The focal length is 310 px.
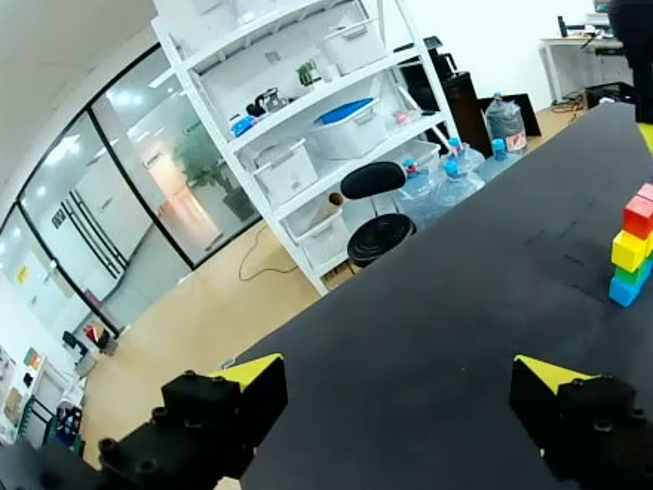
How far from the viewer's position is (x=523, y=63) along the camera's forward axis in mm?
1990

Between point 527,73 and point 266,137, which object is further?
point 527,73

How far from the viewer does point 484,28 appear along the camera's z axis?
6.026 ft

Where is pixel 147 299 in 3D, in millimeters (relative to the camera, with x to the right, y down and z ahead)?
(-2140, 608, 3211)

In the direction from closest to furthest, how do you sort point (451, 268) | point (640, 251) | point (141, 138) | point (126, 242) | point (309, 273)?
point (640, 251) → point (451, 268) → point (309, 273) → point (141, 138) → point (126, 242)

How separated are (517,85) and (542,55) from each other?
1.599 feet

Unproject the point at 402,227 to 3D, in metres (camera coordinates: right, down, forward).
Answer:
(0.314, -0.071, 1.264)

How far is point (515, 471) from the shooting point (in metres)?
0.186

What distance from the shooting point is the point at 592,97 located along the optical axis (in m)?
1.679

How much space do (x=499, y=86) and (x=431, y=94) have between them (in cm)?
96.2

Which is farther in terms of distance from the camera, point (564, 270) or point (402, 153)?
point (402, 153)

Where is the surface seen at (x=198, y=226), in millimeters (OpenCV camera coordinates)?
(-1390, -193, 3158)

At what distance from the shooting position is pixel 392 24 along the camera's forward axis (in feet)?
5.827

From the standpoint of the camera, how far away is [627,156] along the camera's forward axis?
0.377 metres

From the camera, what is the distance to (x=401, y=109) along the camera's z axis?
185.2 cm

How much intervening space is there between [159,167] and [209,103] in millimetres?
1546

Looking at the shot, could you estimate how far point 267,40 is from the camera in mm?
1541

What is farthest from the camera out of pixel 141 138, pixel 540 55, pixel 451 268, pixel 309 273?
pixel 141 138

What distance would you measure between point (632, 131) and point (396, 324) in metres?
0.697

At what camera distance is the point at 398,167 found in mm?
1254

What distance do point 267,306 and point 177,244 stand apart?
1.679m

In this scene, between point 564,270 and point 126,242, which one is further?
point 126,242

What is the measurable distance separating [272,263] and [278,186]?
3.426 feet
